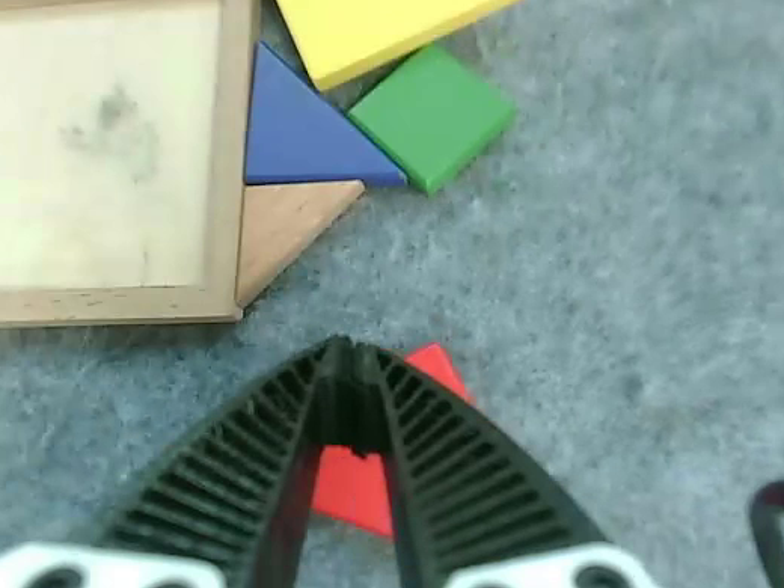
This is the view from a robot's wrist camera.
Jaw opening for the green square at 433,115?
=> 1.4 inches
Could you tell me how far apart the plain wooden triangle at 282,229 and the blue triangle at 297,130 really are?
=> 1.2 inches
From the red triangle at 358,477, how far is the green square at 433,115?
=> 3.9 inches
